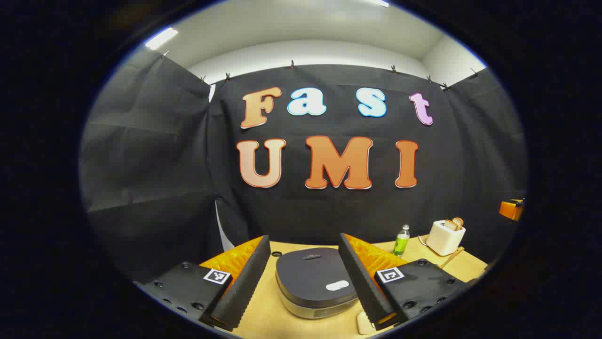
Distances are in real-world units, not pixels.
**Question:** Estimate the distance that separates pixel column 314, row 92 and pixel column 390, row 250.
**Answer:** Estimated: 1127mm.

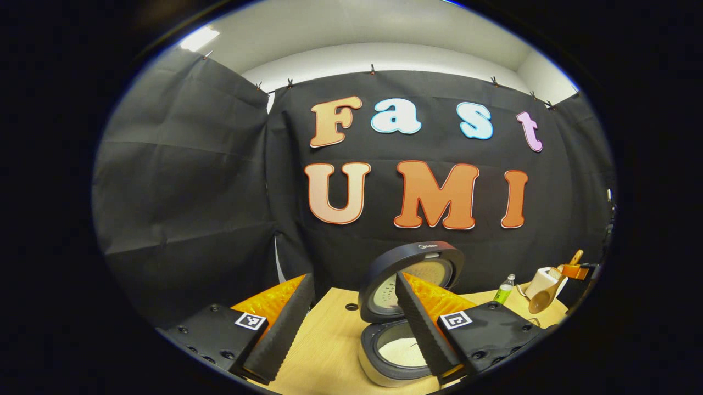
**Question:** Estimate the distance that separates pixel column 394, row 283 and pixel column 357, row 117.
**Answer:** Estimated: 801mm.

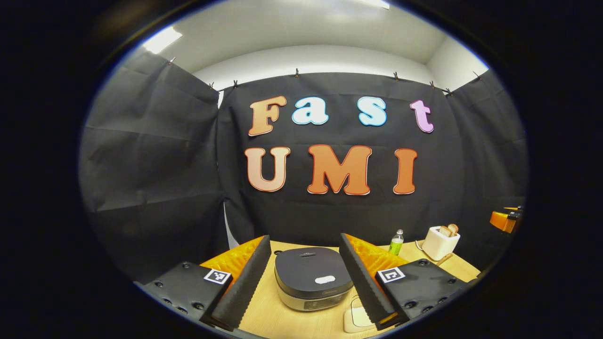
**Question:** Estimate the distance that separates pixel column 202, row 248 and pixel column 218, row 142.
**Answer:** Estimated: 910mm.

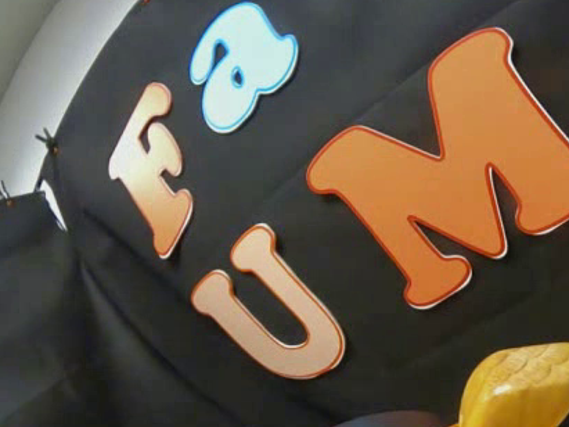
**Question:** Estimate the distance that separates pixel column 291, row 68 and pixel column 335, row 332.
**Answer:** Estimated: 499mm.

